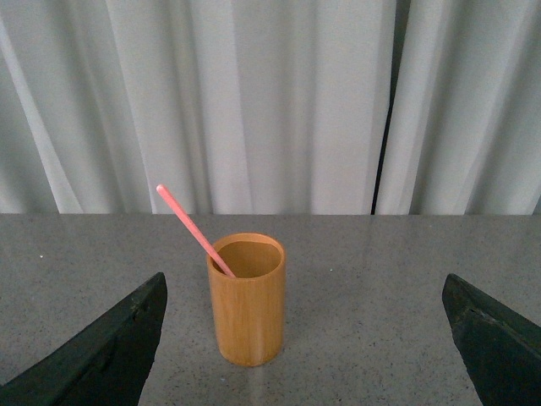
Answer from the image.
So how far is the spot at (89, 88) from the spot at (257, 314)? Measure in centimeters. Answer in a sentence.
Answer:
The segment joining the spot at (89, 88) and the spot at (257, 314) has a length of 50.4 cm.
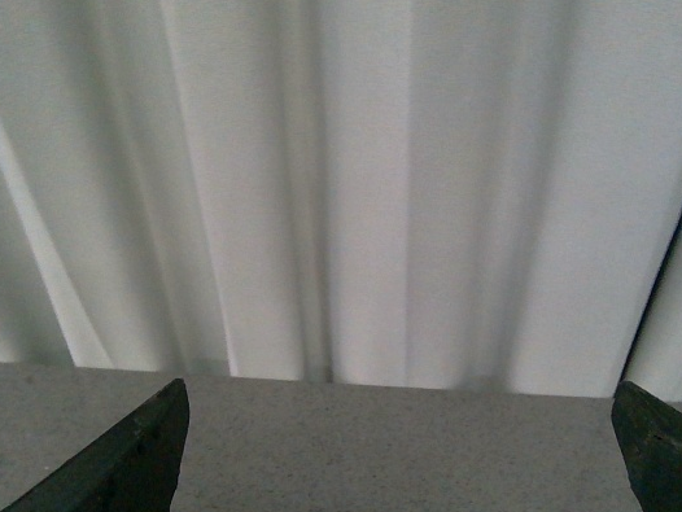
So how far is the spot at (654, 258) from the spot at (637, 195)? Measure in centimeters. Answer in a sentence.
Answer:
The segment joining the spot at (654, 258) and the spot at (637, 195) has a length of 7.9 cm.
